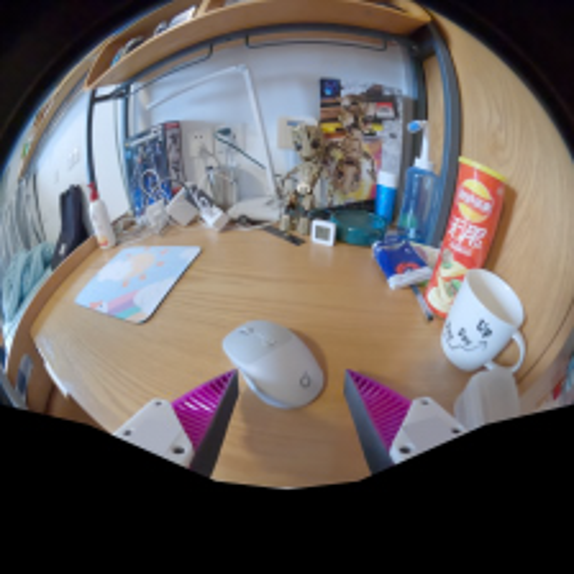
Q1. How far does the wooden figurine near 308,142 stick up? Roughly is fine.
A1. Roughly 8 in

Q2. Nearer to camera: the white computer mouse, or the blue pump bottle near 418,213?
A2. The white computer mouse

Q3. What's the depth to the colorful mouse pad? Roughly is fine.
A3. Roughly 13 in

